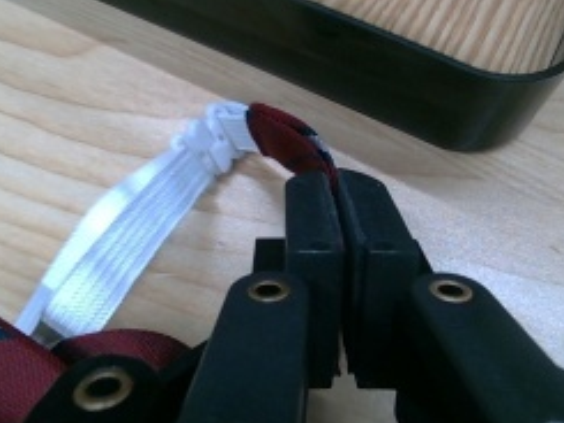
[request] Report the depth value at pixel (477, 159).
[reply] 12.5 cm
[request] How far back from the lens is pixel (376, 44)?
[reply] 10.7 cm
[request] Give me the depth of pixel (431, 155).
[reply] 12.6 cm
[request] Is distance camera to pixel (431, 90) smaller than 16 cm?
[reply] yes
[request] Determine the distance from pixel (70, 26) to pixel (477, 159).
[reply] 12.4 cm
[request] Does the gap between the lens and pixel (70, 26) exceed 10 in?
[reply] no
